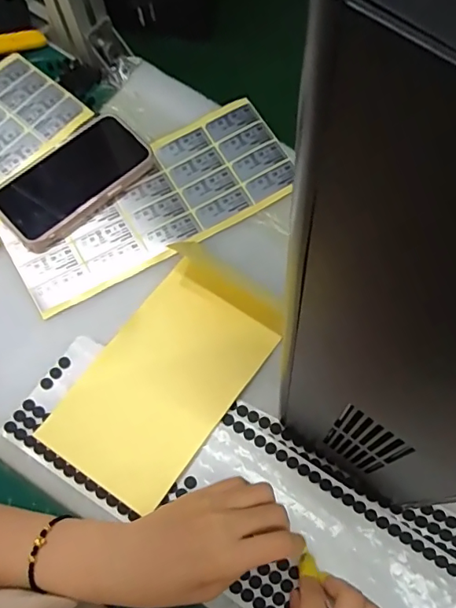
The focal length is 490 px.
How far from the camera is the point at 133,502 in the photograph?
0.37m

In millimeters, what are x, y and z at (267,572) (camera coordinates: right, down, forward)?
(31, 211, 345)

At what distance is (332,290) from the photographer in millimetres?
394

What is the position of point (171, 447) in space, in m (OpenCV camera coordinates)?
(-0.045, 0.122, 0.390)

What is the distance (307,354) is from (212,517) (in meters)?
0.16

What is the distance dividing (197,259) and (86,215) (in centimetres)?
11.2

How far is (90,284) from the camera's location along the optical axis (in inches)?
18.55

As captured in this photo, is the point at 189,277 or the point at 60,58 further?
the point at 60,58

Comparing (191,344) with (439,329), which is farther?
(191,344)

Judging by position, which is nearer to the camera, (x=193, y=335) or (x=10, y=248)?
(x=193, y=335)

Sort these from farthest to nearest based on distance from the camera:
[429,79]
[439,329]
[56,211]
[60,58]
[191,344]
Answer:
1. [60,58]
2. [56,211]
3. [191,344]
4. [439,329]
5. [429,79]

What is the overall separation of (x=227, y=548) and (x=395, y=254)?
0.25 meters

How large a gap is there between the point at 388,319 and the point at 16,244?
1.138ft

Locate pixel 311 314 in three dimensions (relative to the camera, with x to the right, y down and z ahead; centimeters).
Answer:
(7.1, 1.3, 40.0)

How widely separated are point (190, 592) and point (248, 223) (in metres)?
0.33

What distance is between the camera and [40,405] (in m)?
0.42

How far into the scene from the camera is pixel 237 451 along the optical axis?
1.281 feet

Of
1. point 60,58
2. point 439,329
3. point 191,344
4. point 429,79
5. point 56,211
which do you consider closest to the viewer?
point 429,79

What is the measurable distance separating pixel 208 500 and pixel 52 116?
0.42 meters

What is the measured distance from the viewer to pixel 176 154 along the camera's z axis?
526 mm

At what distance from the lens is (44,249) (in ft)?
1.60

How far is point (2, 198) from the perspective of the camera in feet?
1.67

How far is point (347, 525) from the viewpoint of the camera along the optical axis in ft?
1.16
